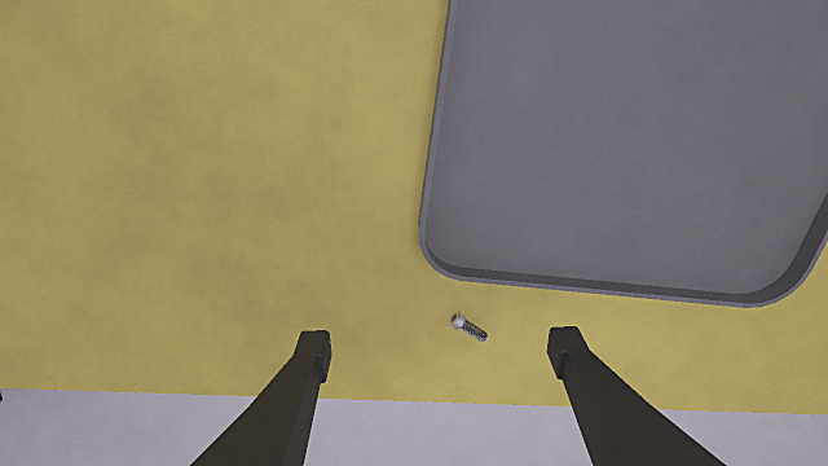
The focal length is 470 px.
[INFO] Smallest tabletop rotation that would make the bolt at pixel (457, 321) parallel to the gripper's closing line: 38°
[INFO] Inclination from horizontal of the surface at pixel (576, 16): 0°
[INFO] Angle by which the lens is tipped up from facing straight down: 24°
